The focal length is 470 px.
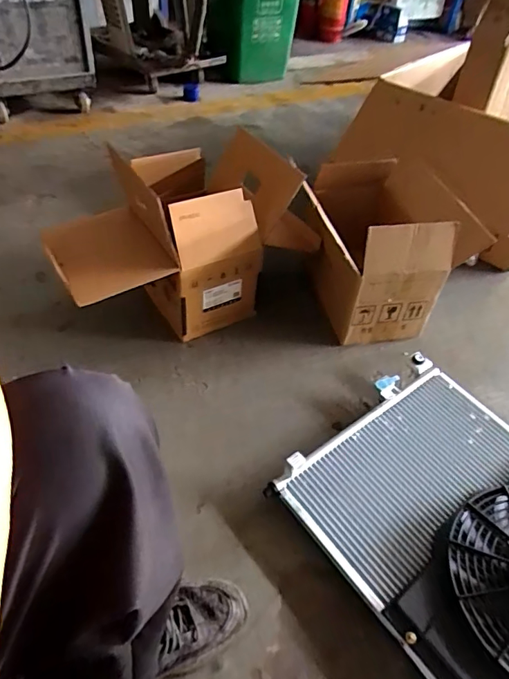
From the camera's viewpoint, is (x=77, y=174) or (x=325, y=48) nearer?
(x=77, y=174)

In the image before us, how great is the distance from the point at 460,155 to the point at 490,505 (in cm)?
78.1

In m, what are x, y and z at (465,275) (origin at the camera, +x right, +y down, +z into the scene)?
(0.552, -0.167, 1.240)

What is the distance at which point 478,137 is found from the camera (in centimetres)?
106.7

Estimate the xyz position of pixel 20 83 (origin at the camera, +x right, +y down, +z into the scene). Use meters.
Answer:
(-0.767, -0.840, 1.554)

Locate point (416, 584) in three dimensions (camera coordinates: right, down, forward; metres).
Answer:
(0.228, 0.344, 0.665)

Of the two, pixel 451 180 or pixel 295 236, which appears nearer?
pixel 295 236

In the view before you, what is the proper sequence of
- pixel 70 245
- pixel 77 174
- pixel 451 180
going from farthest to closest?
1. pixel 77 174
2. pixel 451 180
3. pixel 70 245

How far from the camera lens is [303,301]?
1095 mm

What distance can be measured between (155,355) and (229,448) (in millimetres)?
266

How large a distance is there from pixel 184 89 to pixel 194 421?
1.480m

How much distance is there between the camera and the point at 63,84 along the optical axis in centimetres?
159.2

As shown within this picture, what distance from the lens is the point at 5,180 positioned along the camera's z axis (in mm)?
1420

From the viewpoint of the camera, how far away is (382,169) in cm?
101.3

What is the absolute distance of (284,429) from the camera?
88.0cm

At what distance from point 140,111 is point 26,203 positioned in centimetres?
64.4

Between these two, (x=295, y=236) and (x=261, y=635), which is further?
(x=295, y=236)

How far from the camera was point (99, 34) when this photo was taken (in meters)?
1.927

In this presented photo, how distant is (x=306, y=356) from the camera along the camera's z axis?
1.000 meters

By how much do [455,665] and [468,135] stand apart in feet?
3.338

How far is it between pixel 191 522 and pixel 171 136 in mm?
1421

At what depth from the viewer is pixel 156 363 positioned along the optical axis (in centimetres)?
96.4

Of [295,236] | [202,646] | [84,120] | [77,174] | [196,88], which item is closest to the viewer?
[202,646]
